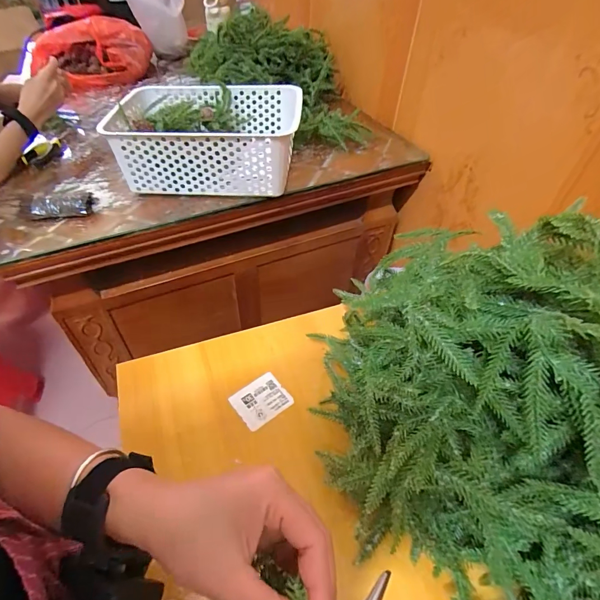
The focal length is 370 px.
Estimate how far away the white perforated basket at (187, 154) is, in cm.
65.9
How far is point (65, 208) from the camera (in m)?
0.596
